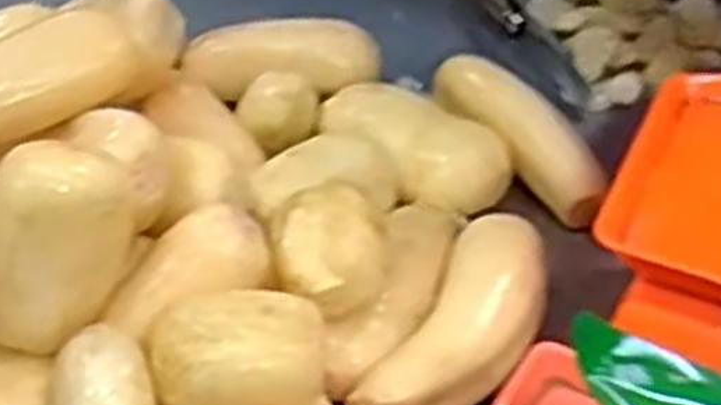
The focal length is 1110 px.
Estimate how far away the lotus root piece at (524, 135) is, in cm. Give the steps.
Edge pixels: (449, 58), (599, 208)
Actual size ≈ 16.1 cm
Apparent size = √((599 - 449)² + (208 - 58)²) = 212 px
Depth = focal length × actual size / apparent size = 1110 × 16.1 / 212 = 84.3 cm
